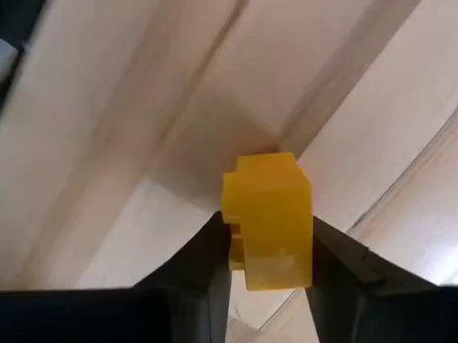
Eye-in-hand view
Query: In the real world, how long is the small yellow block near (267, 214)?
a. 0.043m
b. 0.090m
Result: a
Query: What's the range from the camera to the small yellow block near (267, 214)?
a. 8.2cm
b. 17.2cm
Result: a
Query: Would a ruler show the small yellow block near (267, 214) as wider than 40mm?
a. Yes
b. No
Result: b
